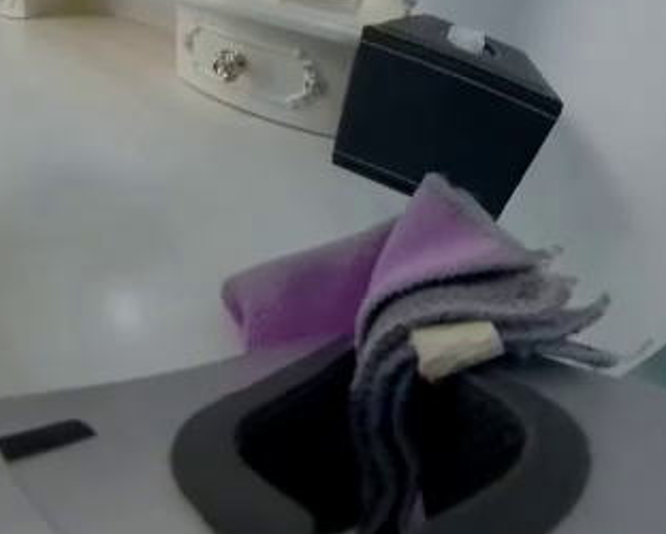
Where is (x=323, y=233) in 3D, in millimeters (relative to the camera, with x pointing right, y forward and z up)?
(-6, 182, 18)

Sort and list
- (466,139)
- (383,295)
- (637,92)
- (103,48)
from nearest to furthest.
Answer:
(383,295) → (466,139) → (637,92) → (103,48)

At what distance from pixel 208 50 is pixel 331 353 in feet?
0.813

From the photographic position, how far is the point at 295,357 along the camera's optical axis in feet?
0.310

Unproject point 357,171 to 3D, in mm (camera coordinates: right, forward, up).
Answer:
(16, 216, 65)

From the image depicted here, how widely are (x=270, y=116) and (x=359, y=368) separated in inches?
8.25

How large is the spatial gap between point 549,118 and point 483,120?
38 mm

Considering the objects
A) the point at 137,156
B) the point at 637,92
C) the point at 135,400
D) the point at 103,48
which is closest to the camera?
the point at 135,400

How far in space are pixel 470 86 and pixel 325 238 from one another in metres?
0.118

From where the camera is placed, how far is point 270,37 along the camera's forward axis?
0.613ft

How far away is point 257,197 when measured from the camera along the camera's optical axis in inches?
7.56

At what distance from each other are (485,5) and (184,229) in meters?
0.462

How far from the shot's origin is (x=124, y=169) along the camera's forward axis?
0.189 metres

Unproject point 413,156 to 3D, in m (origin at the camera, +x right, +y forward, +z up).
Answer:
(0.050, 0.190, 0.068)

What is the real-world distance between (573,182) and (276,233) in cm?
36.2

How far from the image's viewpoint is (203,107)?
0.793 feet

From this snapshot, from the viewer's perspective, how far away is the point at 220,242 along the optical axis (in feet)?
0.558

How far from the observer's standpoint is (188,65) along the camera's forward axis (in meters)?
0.239

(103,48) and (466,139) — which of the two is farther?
(103,48)

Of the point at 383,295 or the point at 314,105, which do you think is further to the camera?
the point at 314,105

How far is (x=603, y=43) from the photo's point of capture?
0.774 ft

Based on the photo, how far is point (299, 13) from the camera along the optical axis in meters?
0.171

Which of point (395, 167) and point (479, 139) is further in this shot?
point (395, 167)
